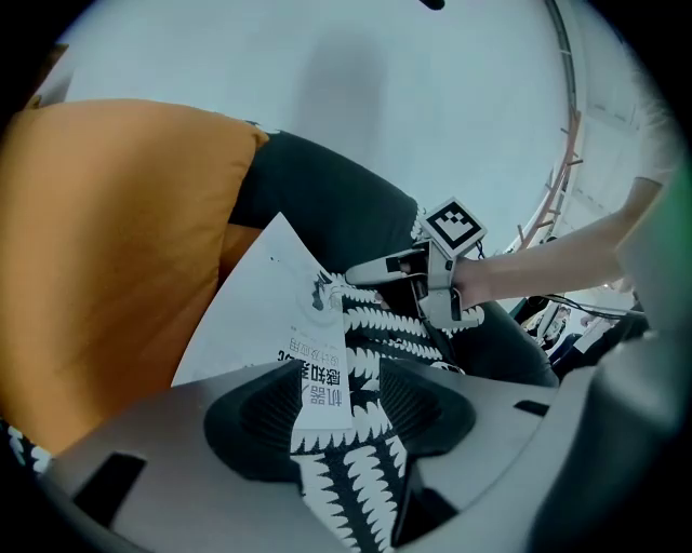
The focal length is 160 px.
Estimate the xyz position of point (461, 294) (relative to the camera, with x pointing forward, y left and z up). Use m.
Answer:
(0.202, -0.162, -0.021)

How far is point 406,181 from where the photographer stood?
467 millimetres

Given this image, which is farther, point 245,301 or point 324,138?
point 324,138

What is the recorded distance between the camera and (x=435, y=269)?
7.34 inches

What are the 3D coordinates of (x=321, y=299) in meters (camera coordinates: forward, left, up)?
(0.263, 0.039, -0.033)

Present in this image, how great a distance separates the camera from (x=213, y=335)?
104mm

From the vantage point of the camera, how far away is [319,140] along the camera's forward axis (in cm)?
30.8

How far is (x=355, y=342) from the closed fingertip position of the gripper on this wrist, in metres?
0.154

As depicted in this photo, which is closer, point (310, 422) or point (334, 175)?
point (310, 422)

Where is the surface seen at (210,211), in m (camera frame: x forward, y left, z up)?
(0.111, 0.117, 0.059)

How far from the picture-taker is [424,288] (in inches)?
8.54

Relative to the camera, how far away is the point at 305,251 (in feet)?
0.933

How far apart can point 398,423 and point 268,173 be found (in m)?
0.367

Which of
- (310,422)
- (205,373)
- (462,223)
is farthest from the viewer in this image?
(462,223)

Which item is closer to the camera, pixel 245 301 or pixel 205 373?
pixel 205 373

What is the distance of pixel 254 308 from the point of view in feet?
0.486

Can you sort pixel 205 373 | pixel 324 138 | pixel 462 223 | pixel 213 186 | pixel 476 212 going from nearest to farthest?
pixel 205 373 < pixel 213 186 < pixel 462 223 < pixel 324 138 < pixel 476 212

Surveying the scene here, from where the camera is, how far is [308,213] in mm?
318

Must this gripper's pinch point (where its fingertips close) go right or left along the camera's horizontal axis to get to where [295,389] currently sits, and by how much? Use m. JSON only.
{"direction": "left", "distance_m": 0.038}

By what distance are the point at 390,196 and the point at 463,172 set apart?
42.5 cm

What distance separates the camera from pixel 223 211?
129 mm

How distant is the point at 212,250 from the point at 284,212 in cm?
19.8

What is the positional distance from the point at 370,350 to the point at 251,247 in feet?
0.760

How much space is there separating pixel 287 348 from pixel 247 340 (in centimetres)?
4.6

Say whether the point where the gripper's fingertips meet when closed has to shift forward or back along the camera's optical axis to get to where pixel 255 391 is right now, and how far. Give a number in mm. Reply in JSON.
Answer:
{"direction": "back", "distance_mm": 56}

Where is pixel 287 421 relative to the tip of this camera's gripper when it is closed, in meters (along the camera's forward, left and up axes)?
(-0.035, 0.042, -0.030)
